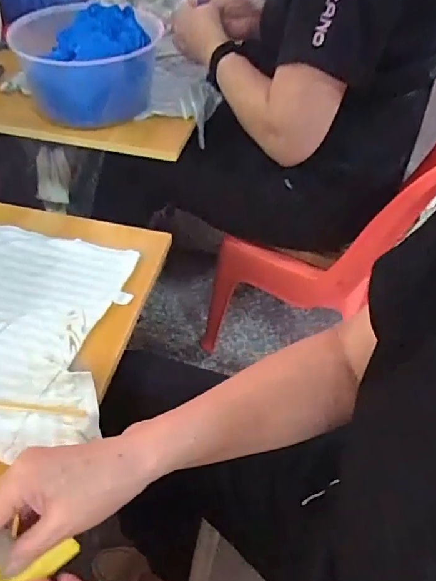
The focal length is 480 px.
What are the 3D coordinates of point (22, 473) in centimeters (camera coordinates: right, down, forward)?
(-13.3, 12.6, 29.5)

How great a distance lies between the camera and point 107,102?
764 millimetres

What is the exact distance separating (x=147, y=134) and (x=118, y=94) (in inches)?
2.64

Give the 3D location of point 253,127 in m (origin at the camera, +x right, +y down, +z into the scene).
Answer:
(0.041, -0.212, 0.740)

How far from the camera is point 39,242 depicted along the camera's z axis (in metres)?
0.647

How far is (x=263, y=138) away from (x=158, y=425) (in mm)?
489

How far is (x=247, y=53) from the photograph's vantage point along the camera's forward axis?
0.766 meters

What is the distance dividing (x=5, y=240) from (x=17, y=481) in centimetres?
42.7

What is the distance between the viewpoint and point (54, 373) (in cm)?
49.1

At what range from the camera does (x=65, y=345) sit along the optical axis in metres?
0.521

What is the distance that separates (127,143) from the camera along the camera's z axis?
2.480 ft

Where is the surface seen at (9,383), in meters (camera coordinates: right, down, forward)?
(-0.223, 0.103, 0.481)

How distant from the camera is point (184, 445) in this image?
1.133ft

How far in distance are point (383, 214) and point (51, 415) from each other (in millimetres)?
568

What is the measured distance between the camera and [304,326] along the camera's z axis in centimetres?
125.9

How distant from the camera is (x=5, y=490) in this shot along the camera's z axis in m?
0.291
